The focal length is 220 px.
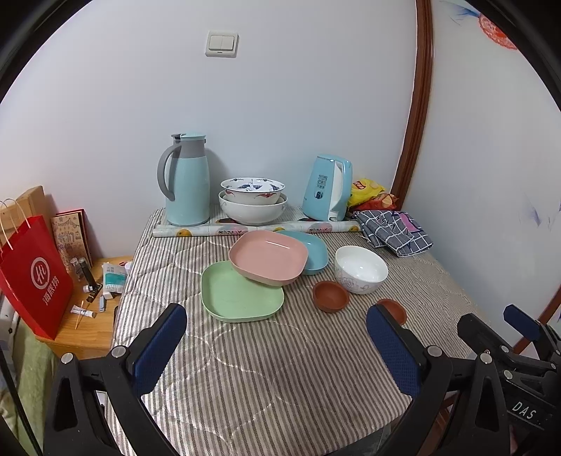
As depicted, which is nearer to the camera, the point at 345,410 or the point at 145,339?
the point at 145,339

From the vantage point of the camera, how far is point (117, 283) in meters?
0.497

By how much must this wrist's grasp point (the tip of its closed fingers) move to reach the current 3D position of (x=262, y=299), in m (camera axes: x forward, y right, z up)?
(0.251, -0.026, -0.066)

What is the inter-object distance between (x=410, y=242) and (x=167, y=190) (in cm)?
74.4

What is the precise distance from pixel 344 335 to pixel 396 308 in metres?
0.129

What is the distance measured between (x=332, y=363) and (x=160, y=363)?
29.0 centimetres

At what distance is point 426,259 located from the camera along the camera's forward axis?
0.595 meters

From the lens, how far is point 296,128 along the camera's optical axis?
0.621 meters

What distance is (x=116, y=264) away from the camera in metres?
0.576

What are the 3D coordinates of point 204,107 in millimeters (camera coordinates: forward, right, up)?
(502, -207, 391)

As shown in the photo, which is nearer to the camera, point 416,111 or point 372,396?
point 372,396

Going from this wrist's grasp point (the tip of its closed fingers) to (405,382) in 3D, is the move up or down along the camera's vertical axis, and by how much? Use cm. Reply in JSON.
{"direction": "down", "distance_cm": 2.1}

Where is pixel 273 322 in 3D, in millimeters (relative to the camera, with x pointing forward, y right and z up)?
(347, -6, -133)

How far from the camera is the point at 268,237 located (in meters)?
0.469

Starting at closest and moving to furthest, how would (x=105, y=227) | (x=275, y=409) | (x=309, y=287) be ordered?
(x=275, y=409) < (x=309, y=287) < (x=105, y=227)

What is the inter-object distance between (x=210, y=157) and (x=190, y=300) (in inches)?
17.16

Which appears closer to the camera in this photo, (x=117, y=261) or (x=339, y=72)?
(x=339, y=72)

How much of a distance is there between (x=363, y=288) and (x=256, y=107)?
567mm

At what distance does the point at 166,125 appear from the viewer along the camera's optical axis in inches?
19.43

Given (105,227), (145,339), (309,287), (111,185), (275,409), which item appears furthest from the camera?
(105,227)

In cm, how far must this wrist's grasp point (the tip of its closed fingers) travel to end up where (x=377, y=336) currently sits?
6.4

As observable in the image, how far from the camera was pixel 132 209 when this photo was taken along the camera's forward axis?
58.9 centimetres

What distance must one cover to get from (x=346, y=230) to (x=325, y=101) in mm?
438

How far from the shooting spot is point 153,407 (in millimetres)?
187

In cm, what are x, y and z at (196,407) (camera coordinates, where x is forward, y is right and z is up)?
(20.5, -10.5, -21.3)

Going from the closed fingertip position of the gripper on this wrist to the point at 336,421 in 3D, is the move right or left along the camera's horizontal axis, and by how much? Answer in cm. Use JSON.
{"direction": "right", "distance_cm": 8.1}

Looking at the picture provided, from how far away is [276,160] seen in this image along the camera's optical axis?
2.181 ft
